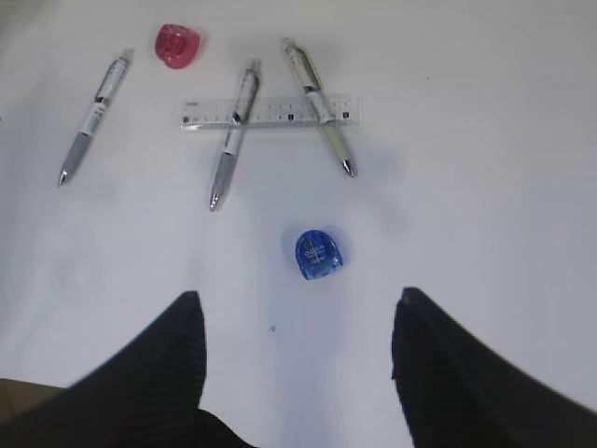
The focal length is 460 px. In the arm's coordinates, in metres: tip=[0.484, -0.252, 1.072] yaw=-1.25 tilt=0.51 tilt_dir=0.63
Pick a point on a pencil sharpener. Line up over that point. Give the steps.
Pencil sharpener: at (318, 254)
Going straight down, the gripper lands at: (343, 252)
Offset right in the picture ≈ -0.019 m
Offset up in the picture ≈ -0.001 m
Picture right, in the arm's axes = (cos(yaw), sin(yaw)) = (cos(-1.25), sin(-1.25)) = (0.315, -0.949)
Picture up, in the arm's axes = (-sin(yaw), cos(yaw)) = (0.949, 0.315)
Move = offset right * picture right + offset up * picture up = -0.019 * (0.315, -0.949) + (-0.001) * (0.949, 0.315) = (-0.007, 0.018) m
Target = tip + move = (0.484, -0.252) + (-0.007, 0.018) = (0.477, -0.234) m
Distance to move = sqrt((-0.007)^2 + 0.018^2) = 0.019 m
Already lined up (within 0.02 m)? 0.019 < 0.02, so yes
